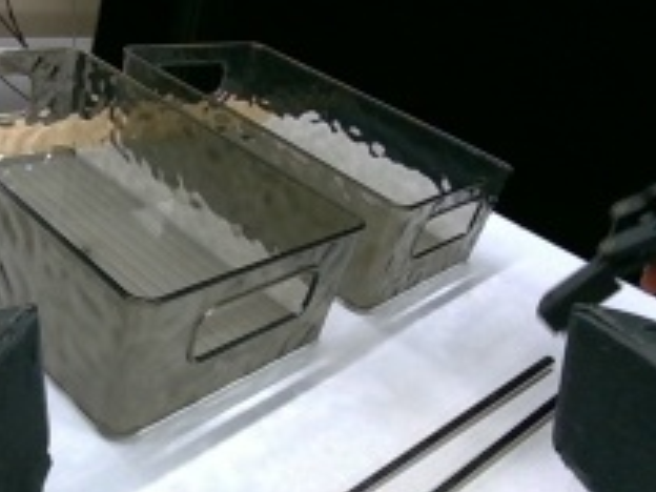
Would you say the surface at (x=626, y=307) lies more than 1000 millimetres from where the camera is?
no
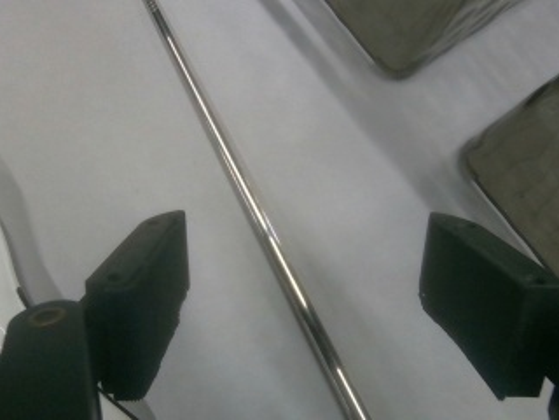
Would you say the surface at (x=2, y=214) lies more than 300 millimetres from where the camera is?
no
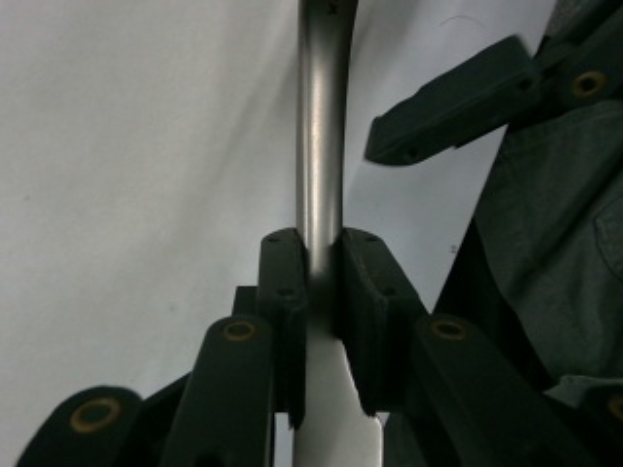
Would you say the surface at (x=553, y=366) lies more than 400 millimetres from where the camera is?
no
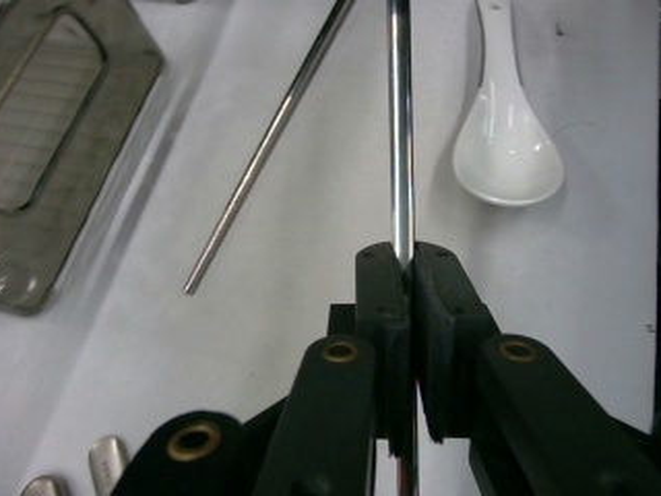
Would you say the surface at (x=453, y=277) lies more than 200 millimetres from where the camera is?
no
